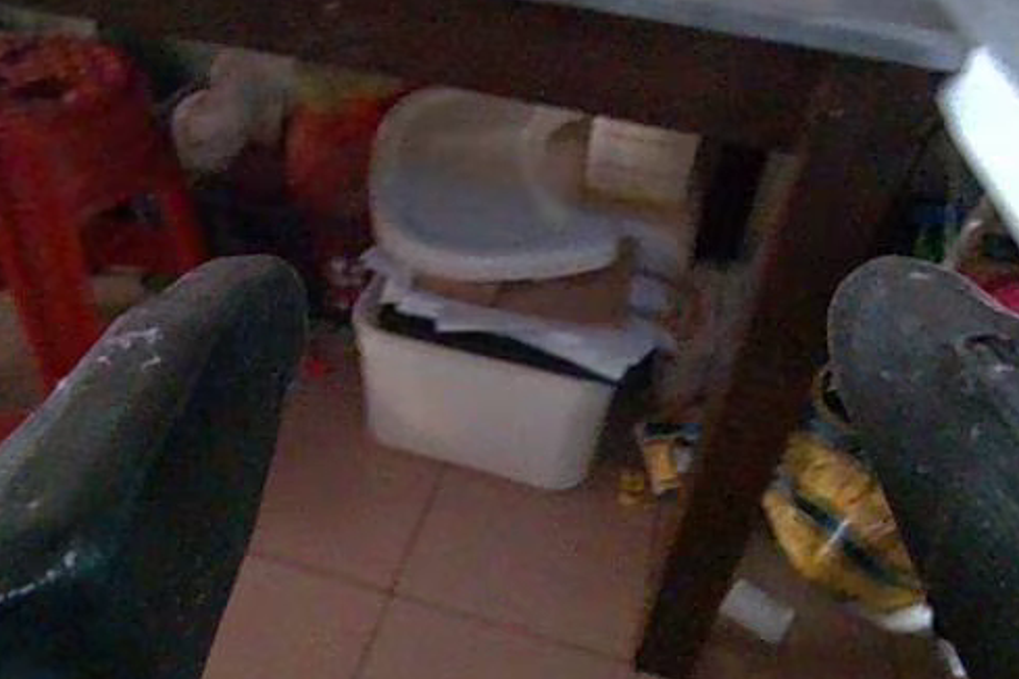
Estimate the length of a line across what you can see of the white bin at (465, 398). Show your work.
Actual size ≈ 28.5 cm
Endpoints: (362, 351), (590, 457)
Size in pixels = √((590 - 362)² + (457 - 351)²) = 251 px
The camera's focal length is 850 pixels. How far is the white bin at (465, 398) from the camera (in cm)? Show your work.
Distance = focal length × actual size / size in pixels = 850 × 28.5 / 251 = 96.5 cm
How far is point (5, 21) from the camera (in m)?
1.011
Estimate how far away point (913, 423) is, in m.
0.080
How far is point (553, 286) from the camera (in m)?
0.930
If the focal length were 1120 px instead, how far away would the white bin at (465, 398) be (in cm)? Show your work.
Distance = focal length × actual size / size in pixels = 1120 × 28.5 / 251 = 127.2 cm
